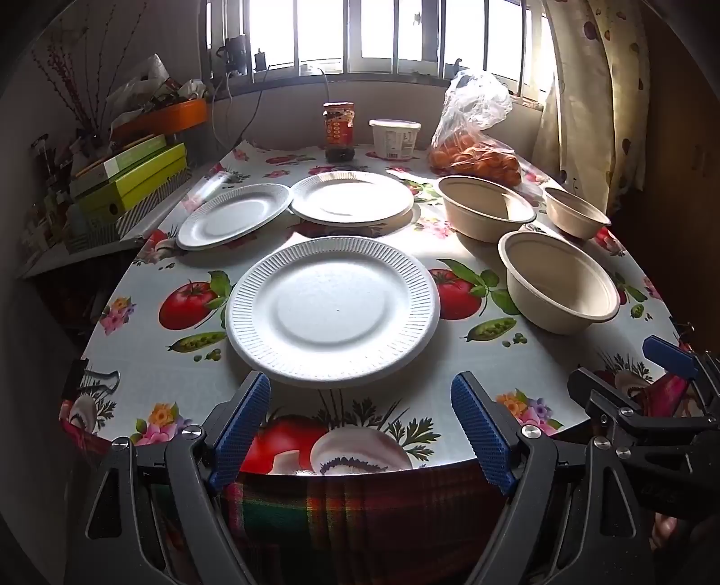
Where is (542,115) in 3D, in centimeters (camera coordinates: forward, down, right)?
(58.4, -59.9, 59.3)

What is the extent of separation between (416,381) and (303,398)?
0.250ft

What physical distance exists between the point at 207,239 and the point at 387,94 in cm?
66.7

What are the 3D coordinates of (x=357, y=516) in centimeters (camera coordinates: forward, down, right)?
(11.6, 11.6, 0.0)

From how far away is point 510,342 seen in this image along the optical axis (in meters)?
0.199

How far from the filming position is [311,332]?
20.9 centimetres

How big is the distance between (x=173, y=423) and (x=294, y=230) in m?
0.255

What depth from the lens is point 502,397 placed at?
0.541 feet

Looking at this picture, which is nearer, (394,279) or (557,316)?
(557,316)

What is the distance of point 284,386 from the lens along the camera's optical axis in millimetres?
178

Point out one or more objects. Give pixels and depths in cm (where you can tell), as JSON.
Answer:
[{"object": "red-labelled jar", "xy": [339, 131], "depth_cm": 50.7}, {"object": "white tub", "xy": [395, 137], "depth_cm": 52.8}, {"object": "curtain", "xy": [590, 99]}]

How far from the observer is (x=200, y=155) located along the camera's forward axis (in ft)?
2.191

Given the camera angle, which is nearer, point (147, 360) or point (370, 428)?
point (370, 428)

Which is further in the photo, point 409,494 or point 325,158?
point 325,158

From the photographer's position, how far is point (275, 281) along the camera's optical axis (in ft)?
0.827

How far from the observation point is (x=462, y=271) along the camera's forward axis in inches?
10.50

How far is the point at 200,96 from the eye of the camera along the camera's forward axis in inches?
20.54

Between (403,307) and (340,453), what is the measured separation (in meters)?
0.125
